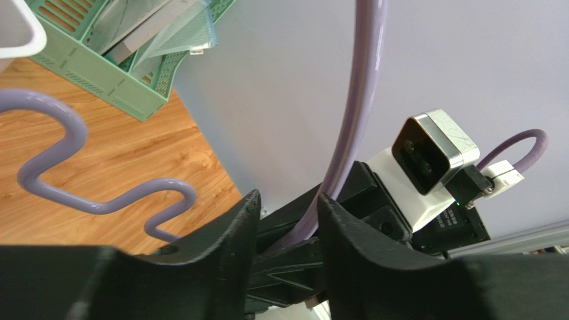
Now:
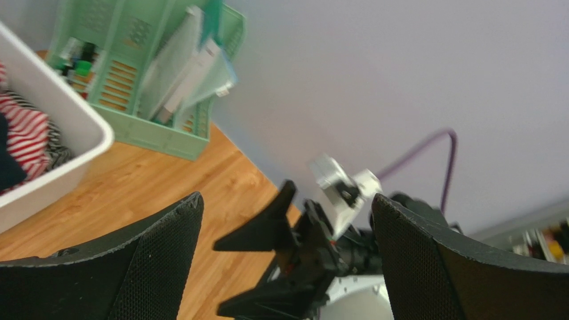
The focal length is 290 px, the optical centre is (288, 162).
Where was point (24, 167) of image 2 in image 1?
out of view
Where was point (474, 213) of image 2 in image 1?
hidden
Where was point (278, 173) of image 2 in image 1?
[235, 162]
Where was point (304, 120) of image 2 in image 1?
[278, 108]
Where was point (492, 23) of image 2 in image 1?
[483, 51]
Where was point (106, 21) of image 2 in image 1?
out of view
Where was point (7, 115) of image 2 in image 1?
out of view
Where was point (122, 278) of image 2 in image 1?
on the gripper
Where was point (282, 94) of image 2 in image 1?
[260, 75]
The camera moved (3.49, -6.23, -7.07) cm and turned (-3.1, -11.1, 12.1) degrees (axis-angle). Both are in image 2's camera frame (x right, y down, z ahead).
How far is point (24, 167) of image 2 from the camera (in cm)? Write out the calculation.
Same point in image 1: out of view, so can't triangulate
Depth: about 38.2 cm
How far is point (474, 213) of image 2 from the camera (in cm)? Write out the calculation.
Same point in image 1: hidden, so can't triangulate
Depth: about 68.2 cm
